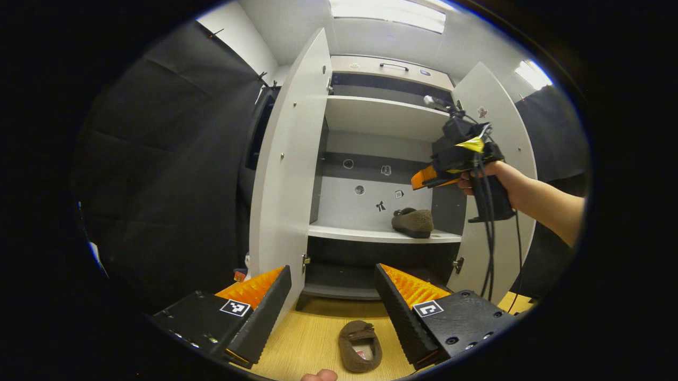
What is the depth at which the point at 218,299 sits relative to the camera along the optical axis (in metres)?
0.063

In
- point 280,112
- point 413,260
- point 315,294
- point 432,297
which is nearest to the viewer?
point 432,297

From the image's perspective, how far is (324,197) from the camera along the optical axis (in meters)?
0.757

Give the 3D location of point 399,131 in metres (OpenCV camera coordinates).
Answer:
(0.264, -0.295, 0.670)

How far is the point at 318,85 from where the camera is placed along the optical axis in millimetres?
378

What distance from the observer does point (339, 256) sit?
0.665 metres

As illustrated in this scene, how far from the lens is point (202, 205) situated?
2.289 ft

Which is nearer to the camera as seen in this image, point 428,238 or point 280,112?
point 280,112

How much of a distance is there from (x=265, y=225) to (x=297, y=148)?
17.0cm

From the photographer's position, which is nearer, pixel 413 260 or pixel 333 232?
pixel 333 232

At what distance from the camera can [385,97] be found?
0.628 meters

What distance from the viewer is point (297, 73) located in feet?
0.684

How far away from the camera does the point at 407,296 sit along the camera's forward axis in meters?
0.087

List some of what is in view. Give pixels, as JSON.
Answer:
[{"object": "floor", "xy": [361, 345]}]

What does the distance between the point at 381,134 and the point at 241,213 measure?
950 mm

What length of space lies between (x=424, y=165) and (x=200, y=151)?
1153 mm

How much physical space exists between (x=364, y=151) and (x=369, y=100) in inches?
11.52

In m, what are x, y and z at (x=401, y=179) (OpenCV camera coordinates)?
(0.281, -0.059, 0.733)
